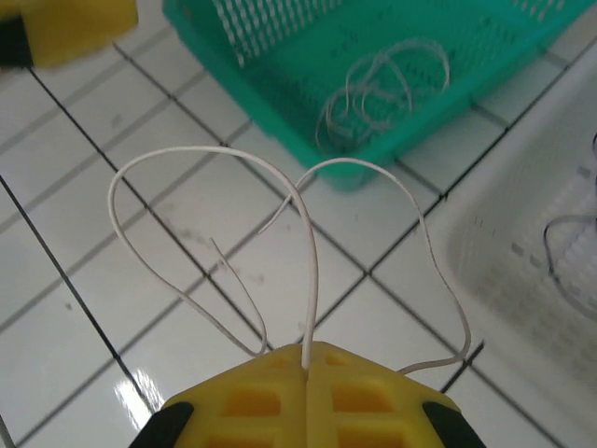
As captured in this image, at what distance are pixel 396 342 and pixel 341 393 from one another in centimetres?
23.4

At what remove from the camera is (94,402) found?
0.296 metres

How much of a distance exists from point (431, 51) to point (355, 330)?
0.307 meters

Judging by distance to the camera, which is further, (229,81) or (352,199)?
(352,199)

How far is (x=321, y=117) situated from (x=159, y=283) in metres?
0.224

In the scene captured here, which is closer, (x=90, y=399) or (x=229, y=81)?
(x=229, y=81)

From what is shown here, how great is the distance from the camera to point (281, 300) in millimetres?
311

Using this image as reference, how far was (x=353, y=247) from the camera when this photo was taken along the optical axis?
0.321 metres

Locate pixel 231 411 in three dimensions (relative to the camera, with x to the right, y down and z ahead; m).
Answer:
(-0.012, 0.034, 0.069)

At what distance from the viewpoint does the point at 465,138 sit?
350 millimetres

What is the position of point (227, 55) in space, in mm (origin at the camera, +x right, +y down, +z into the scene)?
(-75, -182, 388)

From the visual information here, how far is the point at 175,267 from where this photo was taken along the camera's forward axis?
0.336 meters

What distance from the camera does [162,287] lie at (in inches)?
12.99

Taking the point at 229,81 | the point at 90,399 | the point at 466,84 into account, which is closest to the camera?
the point at 466,84

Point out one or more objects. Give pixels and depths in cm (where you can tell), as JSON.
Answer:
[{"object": "white cable", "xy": [303, 216]}, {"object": "teal basket", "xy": [392, 56], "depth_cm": 40.0}]

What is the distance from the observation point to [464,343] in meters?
0.280

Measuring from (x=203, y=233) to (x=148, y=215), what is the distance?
63mm

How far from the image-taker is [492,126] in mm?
352
